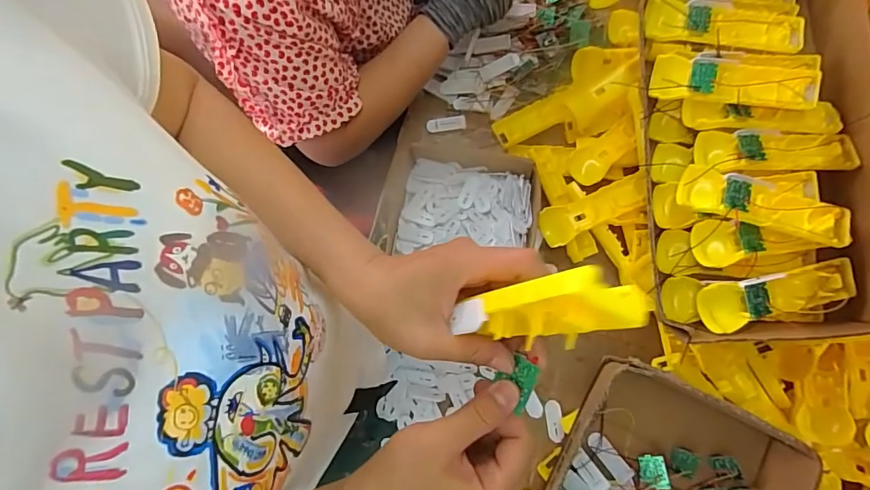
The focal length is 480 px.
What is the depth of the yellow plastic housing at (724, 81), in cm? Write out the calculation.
Opposite edges: (650, 74), (820, 87)
Actual size: about 18.9 cm
Apparent size = sqrt((820 - 650)^2 + (87 - 74)^2) = 170 px
Depth = focal length * actual size / apparent size = 480 * 18.9 / 170 = 53.4 cm
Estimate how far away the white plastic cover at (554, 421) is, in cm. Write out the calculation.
Opposite edges: (551, 399), (557, 442)
Actual size: about 5.6 cm
Apparent size = sqrt((557 - 551)^2 + (442 - 399)^2) = 43 px
Depth = focal length * actual size / apparent size = 480 * 5.6 / 43 = 62.5 cm
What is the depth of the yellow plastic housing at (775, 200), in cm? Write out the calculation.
Opposite edges: (678, 182), (850, 228)
Actual size: about 18.7 cm
Apparent size = sqrt((850 - 678)^2 + (228 - 182)^2) = 178 px
Depth = focal length * actual size / apparent size = 480 * 18.7 / 178 = 50.4 cm
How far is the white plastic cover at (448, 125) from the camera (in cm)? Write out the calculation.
Opposite edges: (425, 127), (465, 121)
Actual size: about 6.1 cm
Apparent size = sqrt((465 - 425)^2 + (127 - 121)^2) = 40 px
Depth = focal length * actual size / apparent size = 480 * 6.1 / 40 = 73.2 cm
